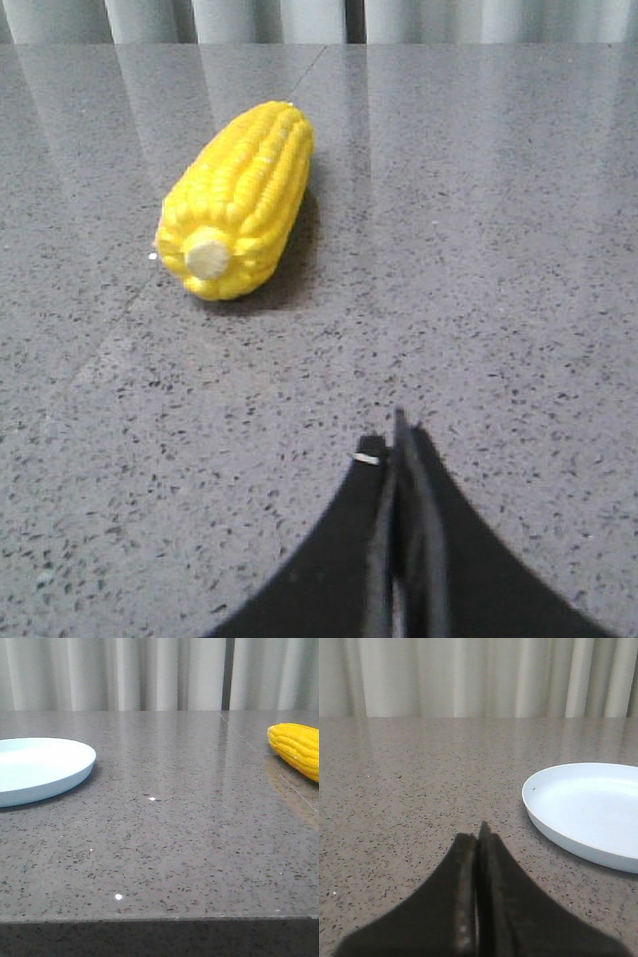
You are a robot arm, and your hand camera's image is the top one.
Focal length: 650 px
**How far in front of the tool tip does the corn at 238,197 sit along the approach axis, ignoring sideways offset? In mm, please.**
139

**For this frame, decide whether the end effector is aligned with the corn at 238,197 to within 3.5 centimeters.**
no

